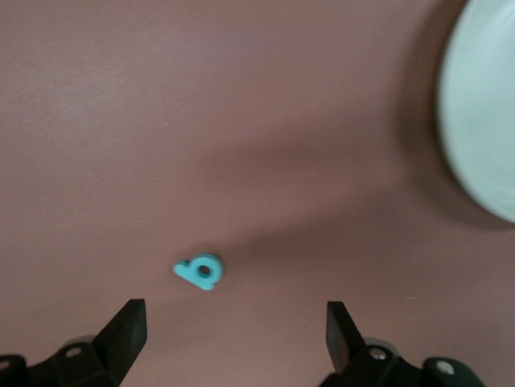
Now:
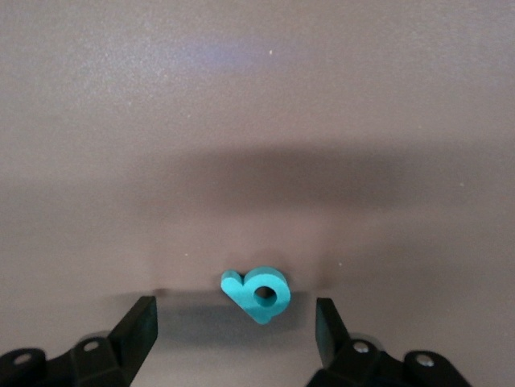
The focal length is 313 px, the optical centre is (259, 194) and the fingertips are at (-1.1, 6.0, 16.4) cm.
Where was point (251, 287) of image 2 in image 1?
[193, 268]
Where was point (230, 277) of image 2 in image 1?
[179, 264]
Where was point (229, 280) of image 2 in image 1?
[179, 266]
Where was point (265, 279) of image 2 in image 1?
[201, 261]
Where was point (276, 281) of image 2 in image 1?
[208, 261]
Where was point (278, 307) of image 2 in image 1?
[215, 277]
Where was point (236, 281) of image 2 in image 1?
[183, 266]
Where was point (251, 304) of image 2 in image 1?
[195, 278]
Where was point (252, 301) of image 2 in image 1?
[195, 276]
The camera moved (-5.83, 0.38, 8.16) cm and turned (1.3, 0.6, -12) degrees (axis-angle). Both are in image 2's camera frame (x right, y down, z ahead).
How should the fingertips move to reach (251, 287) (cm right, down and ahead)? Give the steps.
In image 1: (193, 268)
Lens distortion: small
Without the rotation = (193, 268) rotated by (-1.3, -0.6, 12) degrees = (174, 260)
Disparity in x = 174 - 251 = -77 px
Pixels from centre = 174 - 259 = -85 px
Depth = (focal length * move right - pixels from centre * move ahead) / disparity = (313 * (-5.83) - (-85) * 8.16) / (-77) = (-1824.79 - (-693.6)) / (-77) = -1131.19 / (-77) = 14.7 cm
Right of the camera = (x - centre x) * depth / focal length = (251 - 259) * 14.7 / 313 = -0.4 cm
Down from the camera = (y - centre y) * depth / focal length = (287 - 194) * 14.7 / 313 = 4.4 cm
From the fingertips = (right, down, depth) - fingertips = (-0.4, 4.4, 14.7) - (-1.1, 6.0, 16.4) = (0.7, -1.6, -1.7) cm
Between the fingers? maybe
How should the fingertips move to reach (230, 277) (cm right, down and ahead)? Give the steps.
In image 1: (179, 264)
Lens distortion: small
Without the rotation = (179, 264) rotated by (-1.3, -0.6, 12) degrees = (161, 253)
Disparity in x = 161 - 230 = -69 px
Pixels from centre = 161 - 259 = -98 px
Depth = (focal length * move right - pixels from centre * move ahead) / disparity = (313 * (-5.83) - (-98) * 8.16) / (-69) = (-1824.79 - (-799.68)) / (-69) = -1025.11 / (-69) = 14.9 cm
Right of the camera = (x - centre x) * depth / focal length = (230 - 259) * 14.9 / 313 = -1.4 cm
Down from the camera = (y - centre y) * depth / focal length = (277 - 194) * 14.9 / 313 = 4.0 cm
From the fingertips = (right, down, depth) - fingertips = (-1.4, 4.0, 14.9) - (-1.1, 6.0, 16.4) = (-0.3, -2.0, -1.5) cm
Between the fingers? no
